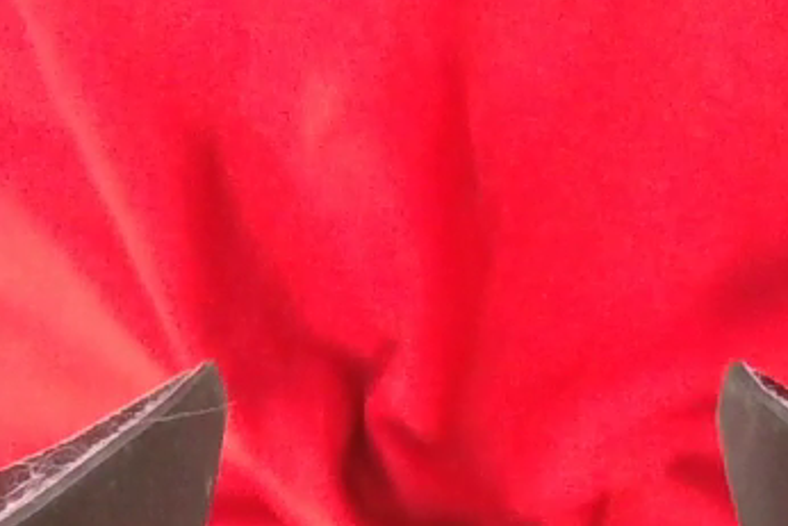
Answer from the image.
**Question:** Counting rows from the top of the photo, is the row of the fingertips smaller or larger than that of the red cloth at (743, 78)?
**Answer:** Larger

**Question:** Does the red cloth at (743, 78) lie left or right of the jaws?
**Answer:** Right

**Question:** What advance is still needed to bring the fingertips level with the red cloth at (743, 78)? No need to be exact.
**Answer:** 6 cm

